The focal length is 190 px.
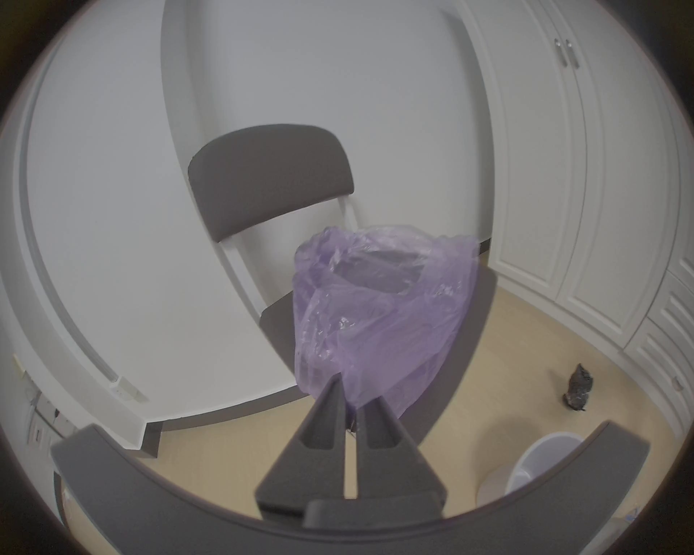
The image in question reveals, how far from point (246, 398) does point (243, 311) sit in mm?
360

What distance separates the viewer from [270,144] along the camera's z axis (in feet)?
1.063

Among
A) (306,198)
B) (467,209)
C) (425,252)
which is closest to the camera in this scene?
(425,252)

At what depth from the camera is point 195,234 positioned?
0.311m

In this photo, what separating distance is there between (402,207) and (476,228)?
61.9 cm

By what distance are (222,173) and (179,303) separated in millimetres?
309

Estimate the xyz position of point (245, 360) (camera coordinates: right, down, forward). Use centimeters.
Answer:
(-28.8, 23.4, 46.9)

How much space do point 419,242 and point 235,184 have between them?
354 mm

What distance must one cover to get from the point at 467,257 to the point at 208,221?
1.508 ft

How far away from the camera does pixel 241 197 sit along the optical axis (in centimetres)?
31.1

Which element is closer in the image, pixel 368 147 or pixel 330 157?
pixel 330 157

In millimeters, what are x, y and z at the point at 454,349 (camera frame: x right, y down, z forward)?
(139, 91, 210)

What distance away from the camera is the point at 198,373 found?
1.416 ft

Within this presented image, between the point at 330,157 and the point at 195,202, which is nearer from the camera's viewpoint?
the point at 195,202

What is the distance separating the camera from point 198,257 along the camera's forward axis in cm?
33.1

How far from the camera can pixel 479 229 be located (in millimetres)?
1029

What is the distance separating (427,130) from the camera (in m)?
0.655

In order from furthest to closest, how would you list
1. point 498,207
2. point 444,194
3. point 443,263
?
point 444,194, point 498,207, point 443,263

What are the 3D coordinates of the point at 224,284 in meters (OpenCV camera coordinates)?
(-0.274, 0.015, 0.374)

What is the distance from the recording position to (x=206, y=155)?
25.2cm

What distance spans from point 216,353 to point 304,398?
14.24 inches

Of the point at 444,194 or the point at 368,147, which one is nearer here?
the point at 368,147

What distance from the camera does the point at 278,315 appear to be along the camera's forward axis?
35.4 cm
